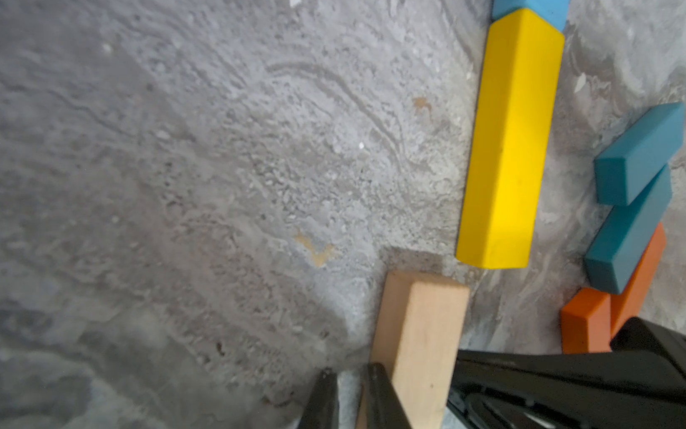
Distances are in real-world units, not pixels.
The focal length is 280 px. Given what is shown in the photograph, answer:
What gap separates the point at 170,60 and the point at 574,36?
179 mm

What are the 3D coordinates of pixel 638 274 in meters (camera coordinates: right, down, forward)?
(0.197, 0.037, 0.179)

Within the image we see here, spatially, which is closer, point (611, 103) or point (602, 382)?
point (602, 382)

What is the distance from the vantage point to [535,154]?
108mm

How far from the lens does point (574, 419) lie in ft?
0.286

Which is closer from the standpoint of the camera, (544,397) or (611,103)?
(544,397)

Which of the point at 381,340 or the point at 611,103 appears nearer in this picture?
the point at 381,340

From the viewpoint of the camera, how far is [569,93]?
0.465ft

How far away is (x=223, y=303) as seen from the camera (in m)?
0.077

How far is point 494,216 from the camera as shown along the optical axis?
102 mm

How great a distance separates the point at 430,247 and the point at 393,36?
0.234 ft

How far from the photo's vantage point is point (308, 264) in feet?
0.286

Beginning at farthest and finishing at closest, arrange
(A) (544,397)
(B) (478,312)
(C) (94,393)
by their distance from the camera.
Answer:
(B) (478,312) > (A) (544,397) > (C) (94,393)

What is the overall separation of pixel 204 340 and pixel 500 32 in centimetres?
13.9

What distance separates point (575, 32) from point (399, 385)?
0.177 m

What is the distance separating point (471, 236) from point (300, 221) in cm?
6.8

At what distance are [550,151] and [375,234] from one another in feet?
0.363

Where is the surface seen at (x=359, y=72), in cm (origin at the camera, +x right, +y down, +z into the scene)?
(0.5, -4.1, 8.8)

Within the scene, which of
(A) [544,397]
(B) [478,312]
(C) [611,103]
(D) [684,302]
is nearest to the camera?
(A) [544,397]

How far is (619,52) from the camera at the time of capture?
16.0 centimetres

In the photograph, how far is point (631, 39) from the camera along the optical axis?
165mm

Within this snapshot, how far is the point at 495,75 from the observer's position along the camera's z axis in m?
0.105

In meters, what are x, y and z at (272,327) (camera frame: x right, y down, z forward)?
(-0.021, 0.031, 0.084)
